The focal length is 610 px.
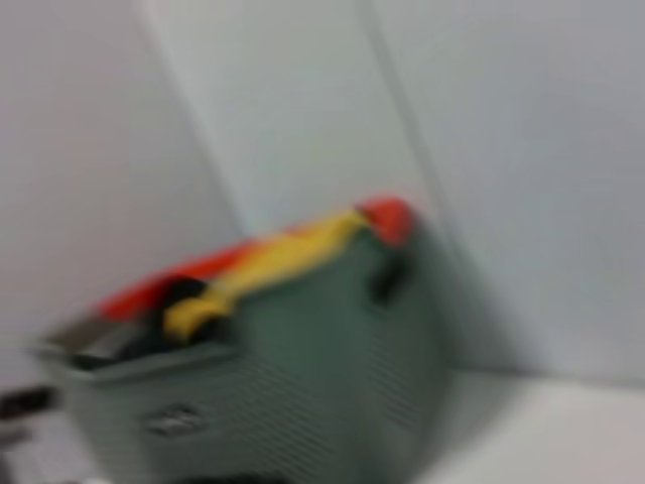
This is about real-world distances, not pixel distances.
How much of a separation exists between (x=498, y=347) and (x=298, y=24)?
440mm

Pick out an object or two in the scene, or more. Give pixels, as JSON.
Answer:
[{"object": "red cloth", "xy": [387, 213]}]

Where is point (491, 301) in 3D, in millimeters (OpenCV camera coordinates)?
(181, 65, 682)

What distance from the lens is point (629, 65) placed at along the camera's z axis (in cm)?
47.7

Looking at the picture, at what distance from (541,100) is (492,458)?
331mm

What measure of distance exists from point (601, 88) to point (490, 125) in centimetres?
11.0

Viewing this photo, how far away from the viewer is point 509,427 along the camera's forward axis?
61.5 cm

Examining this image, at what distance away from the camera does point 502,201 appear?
61.2cm

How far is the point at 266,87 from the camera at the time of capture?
817 millimetres

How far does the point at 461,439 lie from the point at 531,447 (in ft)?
0.252

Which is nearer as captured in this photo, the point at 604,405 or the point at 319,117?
the point at 604,405

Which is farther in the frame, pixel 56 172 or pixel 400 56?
pixel 56 172

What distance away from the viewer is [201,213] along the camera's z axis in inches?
38.92

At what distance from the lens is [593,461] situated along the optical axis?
1.713 feet

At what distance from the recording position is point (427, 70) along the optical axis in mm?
610

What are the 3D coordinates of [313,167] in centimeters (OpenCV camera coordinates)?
(-2.0, -10.0, 80.6)

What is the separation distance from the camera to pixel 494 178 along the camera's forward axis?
60.8cm

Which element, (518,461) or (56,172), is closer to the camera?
(518,461)
